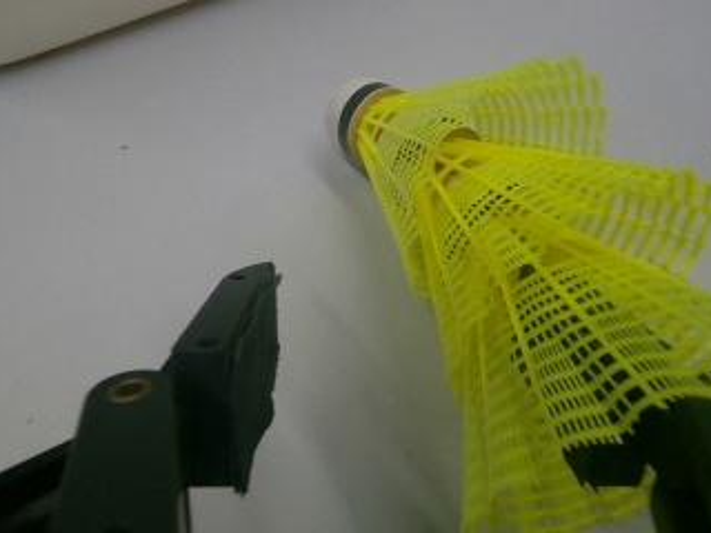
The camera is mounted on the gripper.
Quick sanity check: the netted skirt seen at x=572, y=323 more than 13 centimeters out from the camera? Yes or no? No.
Checking: how far is point x=49, y=101 from my camera right now? 19.3 centimeters.
How far back from point x=583, y=383 is point x=489, y=176 along the optical axis? 3.0 centimeters.
in the picture how much farther away point x=254, y=49 is than point x=449, y=280 11.3 centimeters.
